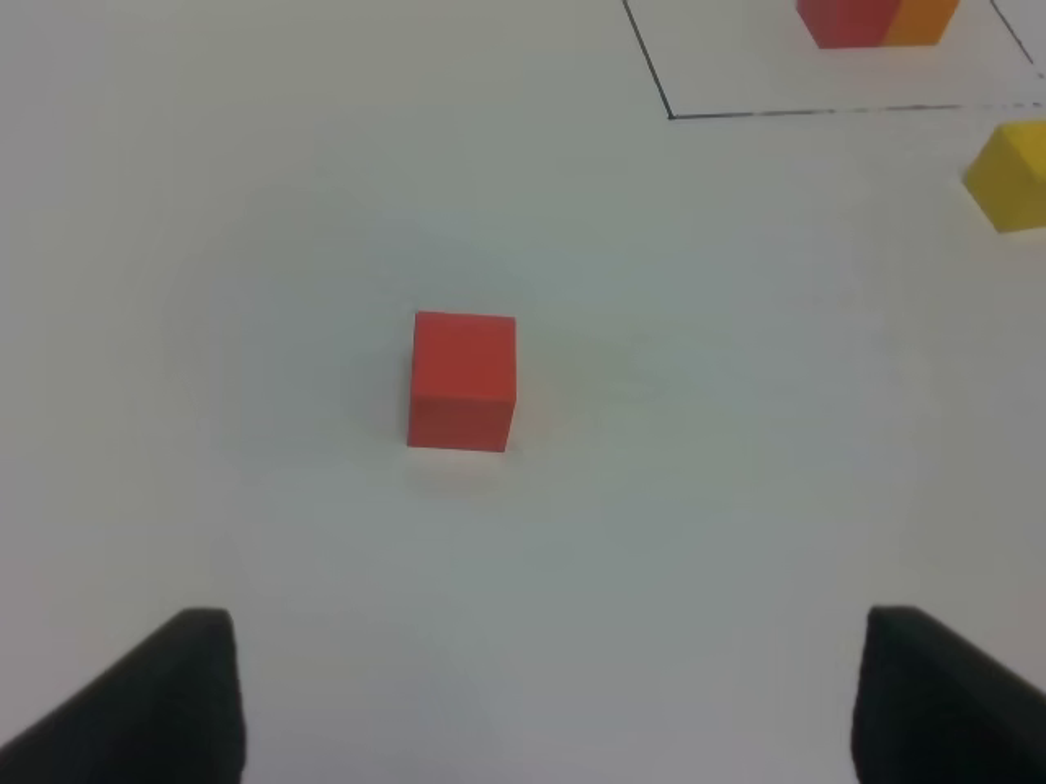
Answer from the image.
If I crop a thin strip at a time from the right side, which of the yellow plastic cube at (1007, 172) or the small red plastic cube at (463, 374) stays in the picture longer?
the small red plastic cube
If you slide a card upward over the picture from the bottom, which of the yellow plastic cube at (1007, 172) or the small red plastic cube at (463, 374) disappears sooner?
the small red plastic cube
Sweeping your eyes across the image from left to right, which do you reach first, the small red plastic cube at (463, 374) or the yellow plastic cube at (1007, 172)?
the small red plastic cube
